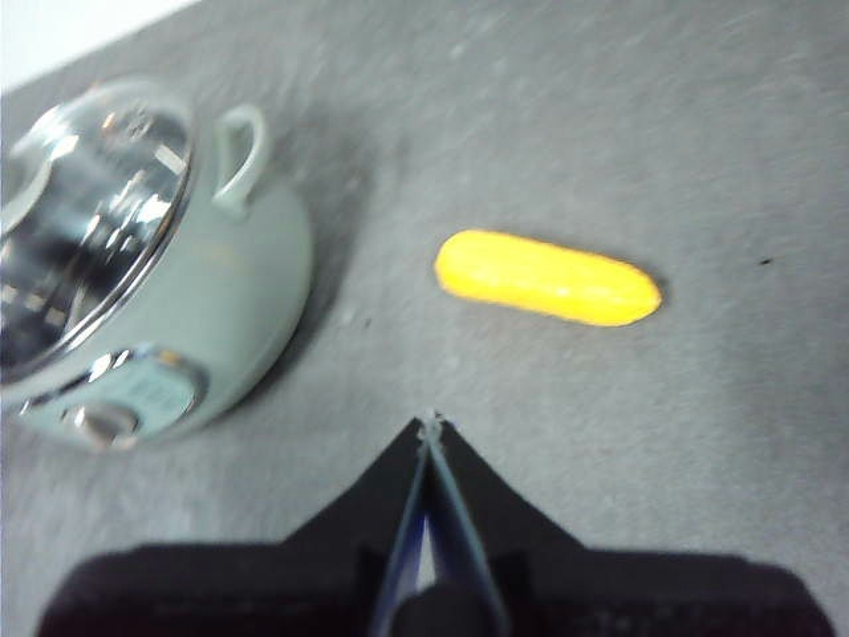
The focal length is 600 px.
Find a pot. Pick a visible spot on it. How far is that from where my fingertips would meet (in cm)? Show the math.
Where the fingertips would meet: pixel (434, 431), depth ≈ 13.4 cm
Pot: pixel (211, 319), depth ≈ 36.3 cm
Forward = object depth - fingertip depth = 36.3 - 13.4 = 22.9 cm
Right of the fingertips ≈ -13.5 cm
Down from the fingertips ≈ -2.4 cm
Total distance = √(forward² + right² + down²) = √(22.9² + (-13.5)² + (-2.4)²) = 26.7 cm
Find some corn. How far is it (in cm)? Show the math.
Position in the image: (547, 279)
Edge pixels: (437, 255), (661, 303)
Size in the image = √((661 - 437)² + (303 - 255)²) = 229 px
Physical size ≈ 13.4 cm
Depth = focal length · physical size / size in the image = 600 · 13.4 / 229 = 35.1 cm
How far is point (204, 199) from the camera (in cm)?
35.0
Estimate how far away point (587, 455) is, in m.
0.321
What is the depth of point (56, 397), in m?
0.344
